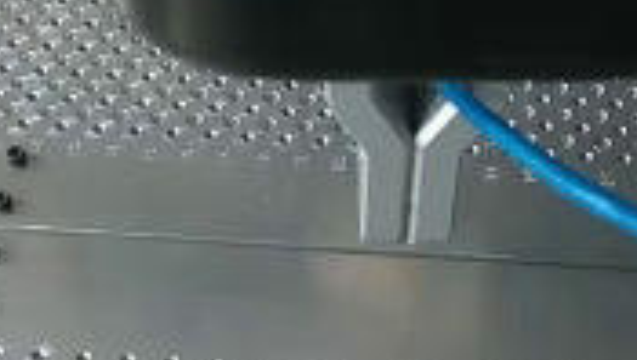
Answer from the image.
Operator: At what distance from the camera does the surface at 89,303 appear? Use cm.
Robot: 52.0 cm.
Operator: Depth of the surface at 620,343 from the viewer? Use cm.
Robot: 51.0 cm.
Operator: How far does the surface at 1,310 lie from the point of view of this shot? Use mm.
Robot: 516 mm.
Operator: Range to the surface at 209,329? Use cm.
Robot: 51.1 cm.
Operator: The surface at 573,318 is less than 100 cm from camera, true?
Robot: Yes.
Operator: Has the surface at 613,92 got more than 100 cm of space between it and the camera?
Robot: No.
